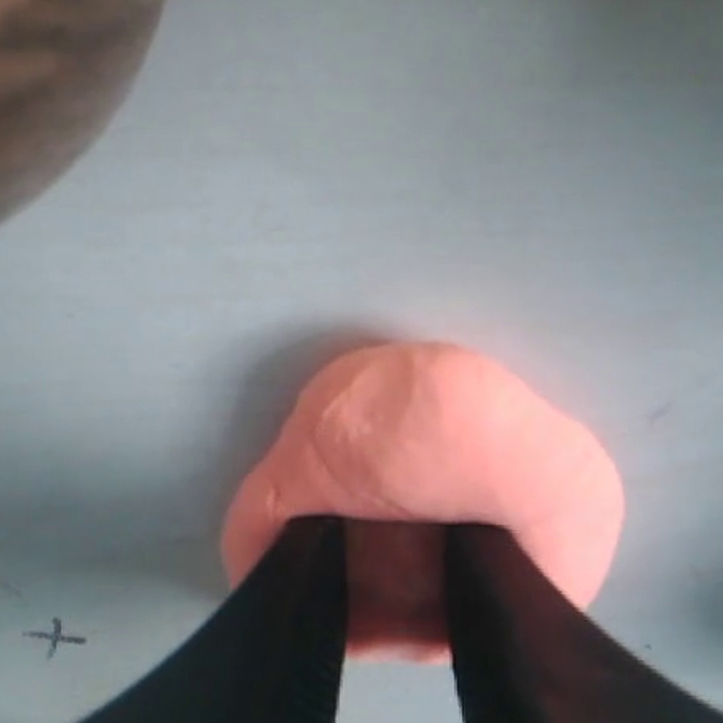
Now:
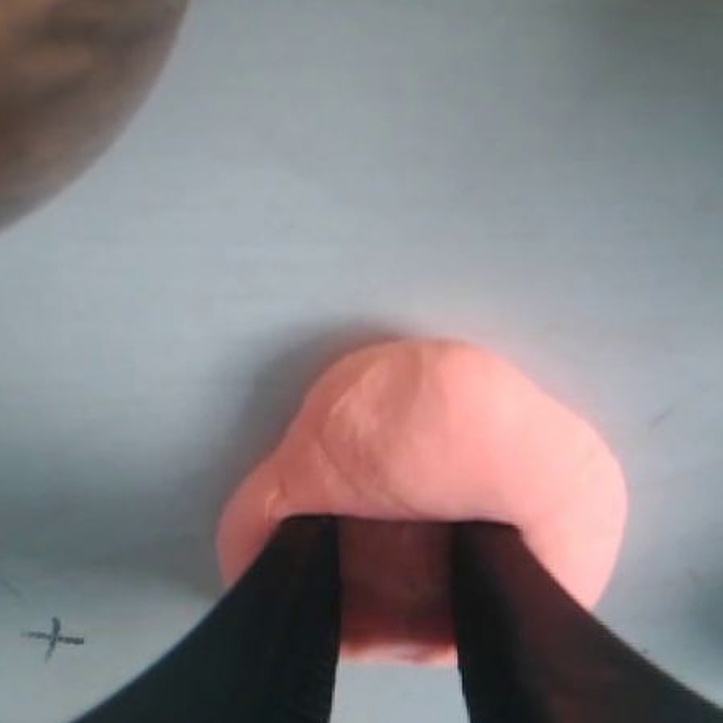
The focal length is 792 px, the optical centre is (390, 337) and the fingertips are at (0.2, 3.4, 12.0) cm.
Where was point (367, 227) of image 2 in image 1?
[355, 220]
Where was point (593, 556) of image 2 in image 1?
[588, 558]
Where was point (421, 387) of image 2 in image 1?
[413, 392]
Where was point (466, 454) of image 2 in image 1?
[460, 459]
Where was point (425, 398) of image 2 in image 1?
[418, 403]
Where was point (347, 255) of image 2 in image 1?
[334, 250]
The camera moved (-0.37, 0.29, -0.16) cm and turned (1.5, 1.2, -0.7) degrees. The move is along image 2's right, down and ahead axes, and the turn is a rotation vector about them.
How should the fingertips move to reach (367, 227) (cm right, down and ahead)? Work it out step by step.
In image 1: (355, 220)
Lens distortion: small
With the camera's turn undone = (355, 220) rotated by (-1.5, -1.2, 0.7) degrees = (340, 240)
Parallax in x = 340 - 367 = -27 px
Pixels from centre = 340 - 390 = -50 px
Depth = (focal length * move right - pixels from centre * move ahead) / parallax = (792 * (-0.37) - (-50) * (-0.16)) / (-27) = (-293.04 - 8) / (-27) = -301.04 / (-27) = 11.1 cm
Right of the camera = (x - centre x) * depth / focal length = (367 - 390) * 11.1 / 792 = -0.3 cm
Down from the camera = (y - centre y) * depth / focal length = (227 - 337) * 11.1 / 792 = -1.5 cm
From the fingertips = (right, down, depth) - fingertips = (-0.3, -1.5, 11.1) - (0.2, 3.4, 12.0) = (-0.5, -4.9, -0.9) cm
Between the fingers? no
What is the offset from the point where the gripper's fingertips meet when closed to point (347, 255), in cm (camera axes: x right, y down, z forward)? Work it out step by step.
In image 1: (334, 250)
Lens distortion: small
With the camera's turn undone = (334, 250) rotated by (-1.5, -1.2, 0.7) degrees = (318, 270)
Parallax in x = 318 - 347 = -29 px
Pixels from centre = 318 - 390 = -72 px
Depth = (focal length * move right - pixels from centre * move ahead) / parallax = (792 * (-0.37) - (-72) * (-0.16)) / (-29) = (-293.04 - 11.52) / (-29) = -304.56 / (-29) = 10.5 cm
Right of the camera = (x - centre x) * depth / focal length = (347 - 390) * 10.5 / 792 = -0.6 cm
Down from the camera = (y - centre y) * depth / focal length = (255 - 337) * 10.5 / 792 = -1.1 cm
From the fingertips = (right, down, depth) - fingertips = (-0.6, -1.1, 10.5) - (0.2, 3.4, 12.0) = (-0.8, -4.5, -1.5) cm
Between the fingers? no
